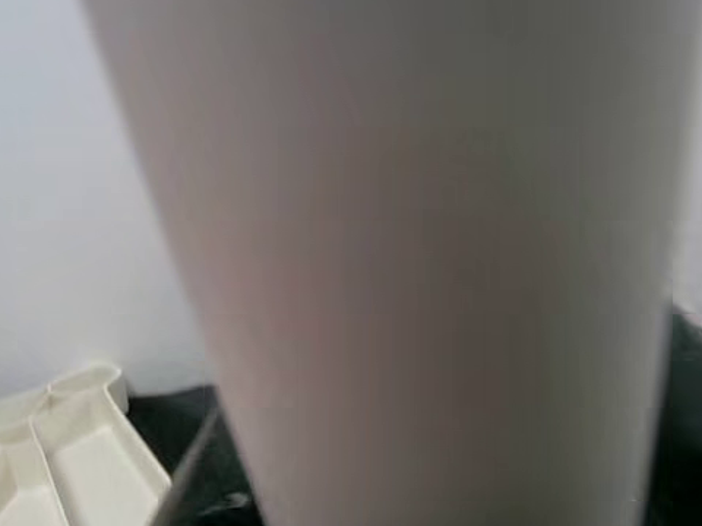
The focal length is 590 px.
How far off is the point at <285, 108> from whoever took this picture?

Approx. 0.05 m.

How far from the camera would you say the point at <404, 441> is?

Approx. 0.06 m.

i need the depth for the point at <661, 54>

Approx. 0.08 m.

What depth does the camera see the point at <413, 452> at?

Approx. 0.06 m.

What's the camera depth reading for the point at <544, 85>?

Approx. 0.05 m.

